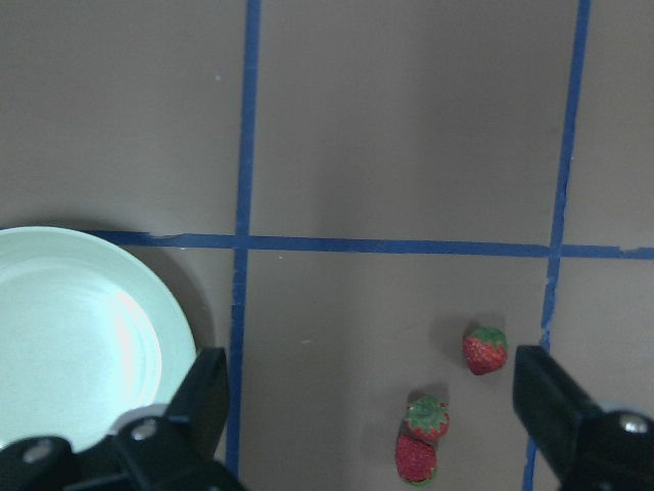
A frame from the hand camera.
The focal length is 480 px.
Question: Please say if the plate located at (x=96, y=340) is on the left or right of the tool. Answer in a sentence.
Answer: For alignment with the plate located at (x=96, y=340), the direction of travel is left.

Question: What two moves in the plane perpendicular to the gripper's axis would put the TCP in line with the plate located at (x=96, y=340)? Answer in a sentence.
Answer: The sideways and vertical offset from the gripper's axis to the plate located at (x=96, y=340) is 7.2 in left and 2.5 in down.

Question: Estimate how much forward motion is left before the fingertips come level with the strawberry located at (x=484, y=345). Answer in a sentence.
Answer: Along where the gripper points, the separation between its tips and the strawberry located at (x=484, y=345) is 7.0 in.

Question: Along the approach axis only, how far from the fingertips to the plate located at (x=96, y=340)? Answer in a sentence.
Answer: The forward distance from the fingertips along the approach axis to the plate located at (x=96, y=340) is 6.3 in.

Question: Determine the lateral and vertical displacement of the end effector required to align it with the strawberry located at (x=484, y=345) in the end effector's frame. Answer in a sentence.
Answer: The in-plane displacement from the gripper axis to the strawberry located at (x=484, y=345) amounts to 3.7 in right and 2.8 in down.

